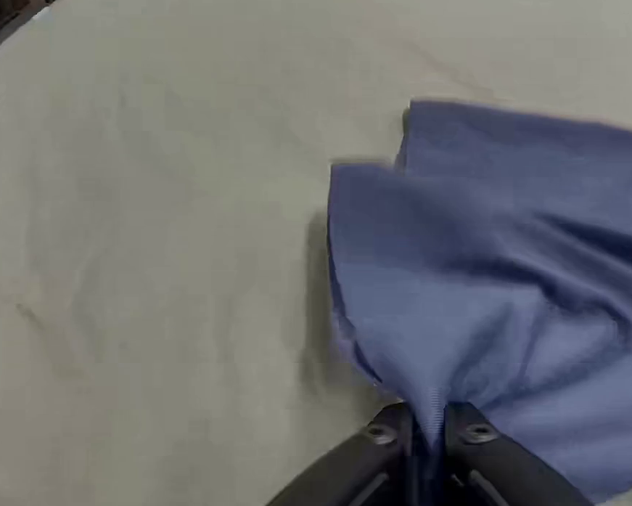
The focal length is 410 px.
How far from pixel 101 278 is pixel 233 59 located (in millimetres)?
243

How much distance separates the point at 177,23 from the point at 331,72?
0.838ft

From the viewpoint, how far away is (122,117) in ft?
1.104

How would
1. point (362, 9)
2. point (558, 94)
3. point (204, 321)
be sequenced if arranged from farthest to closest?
point (362, 9)
point (558, 94)
point (204, 321)

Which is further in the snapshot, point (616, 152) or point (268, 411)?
point (616, 152)

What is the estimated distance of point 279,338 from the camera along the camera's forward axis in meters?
0.201

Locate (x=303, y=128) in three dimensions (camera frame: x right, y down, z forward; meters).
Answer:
(-0.011, -0.090, 0.293)

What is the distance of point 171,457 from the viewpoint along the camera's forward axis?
17.3 centimetres

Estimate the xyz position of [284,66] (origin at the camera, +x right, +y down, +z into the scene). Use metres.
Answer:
(-0.035, -0.166, 0.350)

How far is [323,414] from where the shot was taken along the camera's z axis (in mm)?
176

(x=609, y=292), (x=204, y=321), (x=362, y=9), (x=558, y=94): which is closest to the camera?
(x=609, y=292)

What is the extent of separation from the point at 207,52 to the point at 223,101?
105 millimetres

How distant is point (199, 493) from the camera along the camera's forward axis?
6.43 inches

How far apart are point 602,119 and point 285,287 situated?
0.282 m

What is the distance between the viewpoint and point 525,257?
17.6cm

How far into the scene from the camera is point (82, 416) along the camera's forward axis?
0.189 meters

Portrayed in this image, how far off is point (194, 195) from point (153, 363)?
0.368ft

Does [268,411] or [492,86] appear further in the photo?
[492,86]

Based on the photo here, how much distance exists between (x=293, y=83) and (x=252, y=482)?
0.293m

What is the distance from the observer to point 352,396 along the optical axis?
0.589 feet

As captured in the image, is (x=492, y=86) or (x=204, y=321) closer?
(x=204, y=321)

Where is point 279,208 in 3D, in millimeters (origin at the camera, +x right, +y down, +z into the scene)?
(-22, -26, 250)

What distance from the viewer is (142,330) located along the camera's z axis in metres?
0.213
